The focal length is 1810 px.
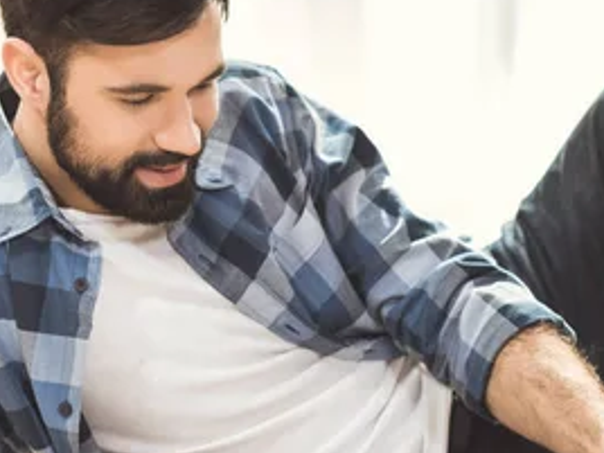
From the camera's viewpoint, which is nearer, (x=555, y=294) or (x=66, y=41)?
(x=66, y=41)

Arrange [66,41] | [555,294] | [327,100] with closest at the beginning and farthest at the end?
[66,41], [555,294], [327,100]

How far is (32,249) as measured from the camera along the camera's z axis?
57.1 inches

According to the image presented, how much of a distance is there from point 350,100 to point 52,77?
214cm

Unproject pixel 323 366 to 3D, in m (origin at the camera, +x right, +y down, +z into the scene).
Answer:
(0.02, 0.12, 1.55)

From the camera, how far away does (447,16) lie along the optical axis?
3.48 m

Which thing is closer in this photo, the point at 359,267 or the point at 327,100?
the point at 359,267

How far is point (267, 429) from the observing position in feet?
4.89

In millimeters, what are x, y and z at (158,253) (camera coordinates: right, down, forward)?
(-119, 23, 1508)

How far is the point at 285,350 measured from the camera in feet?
5.04

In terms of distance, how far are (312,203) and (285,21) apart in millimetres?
1988

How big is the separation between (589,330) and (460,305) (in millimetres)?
208

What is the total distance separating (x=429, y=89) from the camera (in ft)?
11.5

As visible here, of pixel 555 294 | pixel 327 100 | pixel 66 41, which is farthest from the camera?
pixel 327 100

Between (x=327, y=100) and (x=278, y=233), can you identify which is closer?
(x=278, y=233)

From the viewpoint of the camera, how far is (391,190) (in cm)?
160

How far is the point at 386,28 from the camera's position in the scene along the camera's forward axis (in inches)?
138

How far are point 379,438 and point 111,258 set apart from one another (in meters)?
0.28

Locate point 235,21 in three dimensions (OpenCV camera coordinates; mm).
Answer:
(-129, -399, 3541)

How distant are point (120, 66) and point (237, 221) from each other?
193 mm

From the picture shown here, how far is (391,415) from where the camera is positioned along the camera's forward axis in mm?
1544

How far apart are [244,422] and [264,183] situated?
0.21m

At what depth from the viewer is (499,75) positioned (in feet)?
11.5
